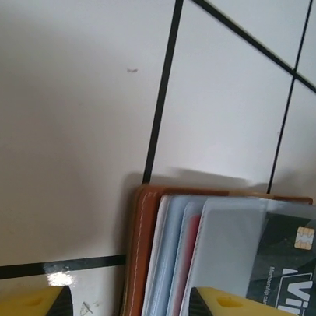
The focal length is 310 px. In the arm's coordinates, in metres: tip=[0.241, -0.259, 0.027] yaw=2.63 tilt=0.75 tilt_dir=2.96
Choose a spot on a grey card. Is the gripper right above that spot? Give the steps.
Grey card: pixel (303, 261)
Spot straight below the gripper: (94, 276)
Gap right in the image ≈ 0.108 m
Gap up in the image ≈ -0.019 m, after correcting for the viewing angle (in raw pixels, the point is above the landing spot)
Image right, in the arm's axes = (cos(yaw), sin(yaw)) = (cos(2.63), sin(2.63)) = (-0.872, 0.490)
Image up, in the arm's axes = (-sin(yaw), cos(yaw)) = (-0.490, -0.872)
Move = gap right · image right + gap up · image up = 0.108 · (-0.872, 0.490) + (-0.019) · (-0.490, -0.872) = (-0.085, 0.069) m
Goal = tip + move = (0.241, -0.259) + (-0.085, 0.069) = (0.156, -0.190) m
Length of the move = √((-0.085)² + 0.069²) = 0.109 m
Lined up (within 0.02 m)? 0.109 ≥ 0.02, so no
